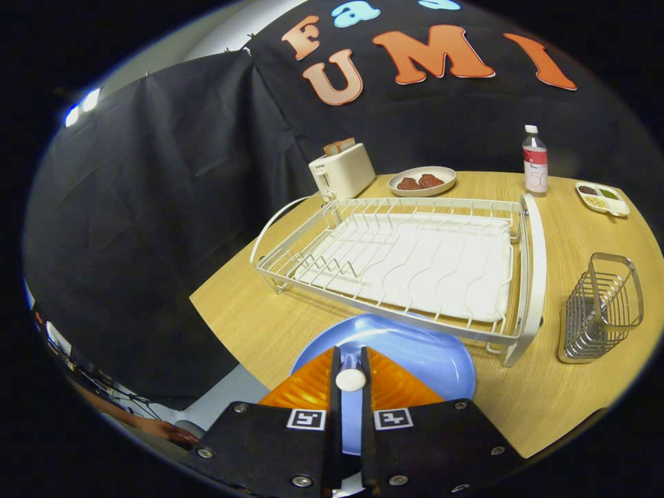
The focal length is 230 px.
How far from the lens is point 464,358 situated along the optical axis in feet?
0.552

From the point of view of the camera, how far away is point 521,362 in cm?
13.8

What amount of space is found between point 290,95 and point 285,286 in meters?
0.963

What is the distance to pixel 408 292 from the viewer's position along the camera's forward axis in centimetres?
28.3

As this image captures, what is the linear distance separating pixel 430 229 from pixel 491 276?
0.515 ft

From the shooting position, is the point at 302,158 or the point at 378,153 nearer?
the point at 378,153

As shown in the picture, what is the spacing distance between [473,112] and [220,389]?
1.881 meters

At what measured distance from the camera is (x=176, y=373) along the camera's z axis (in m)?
0.844

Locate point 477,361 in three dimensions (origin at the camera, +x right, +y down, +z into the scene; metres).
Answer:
(0.148, 0.132, 0.170)

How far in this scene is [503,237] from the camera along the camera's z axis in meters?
0.276

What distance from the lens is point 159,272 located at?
0.783 m

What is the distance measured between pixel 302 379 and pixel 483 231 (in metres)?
0.353

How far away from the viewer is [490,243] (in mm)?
284

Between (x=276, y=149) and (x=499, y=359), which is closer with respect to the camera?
(x=499, y=359)

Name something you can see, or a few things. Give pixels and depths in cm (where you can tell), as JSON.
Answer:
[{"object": "spoon", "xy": [351, 380], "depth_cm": 9.2}, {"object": "tabletop", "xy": [259, 310], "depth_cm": 38.4}, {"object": "empty white dish rack", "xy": [404, 265], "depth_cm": 33.3}, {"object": "wire basket", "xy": [600, 309]}]

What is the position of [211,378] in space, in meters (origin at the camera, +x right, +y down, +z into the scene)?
(-0.740, 0.860, 0.988)

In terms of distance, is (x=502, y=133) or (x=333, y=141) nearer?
(x=502, y=133)

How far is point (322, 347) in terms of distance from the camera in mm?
246
